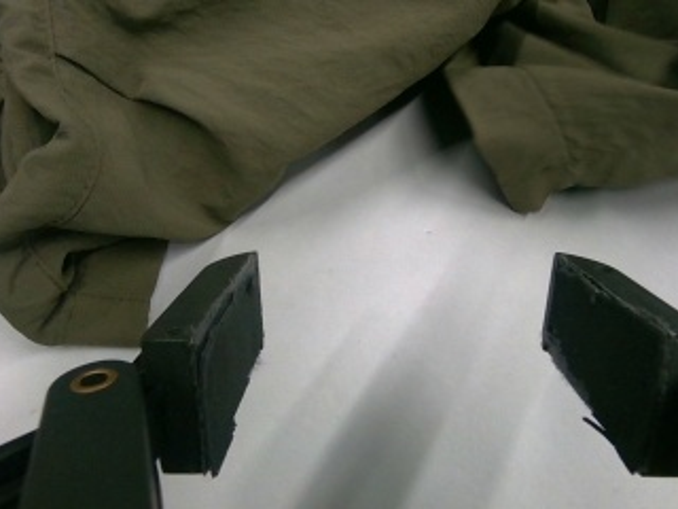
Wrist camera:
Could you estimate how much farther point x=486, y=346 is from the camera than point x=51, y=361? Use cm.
Around 2.4cm deeper.
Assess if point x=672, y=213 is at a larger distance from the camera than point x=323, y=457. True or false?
True
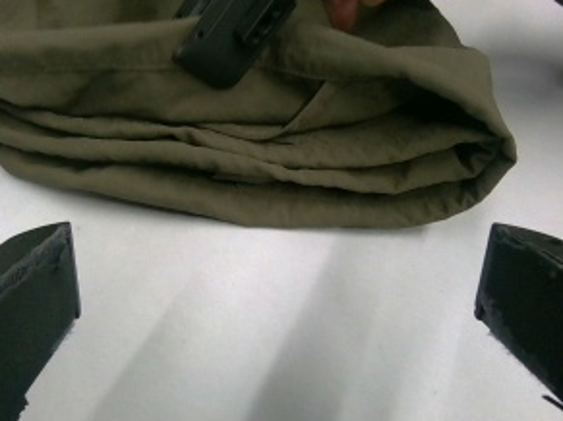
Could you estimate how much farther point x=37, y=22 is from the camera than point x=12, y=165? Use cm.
Around 2.5cm deeper.
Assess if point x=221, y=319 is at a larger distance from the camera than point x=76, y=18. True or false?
False
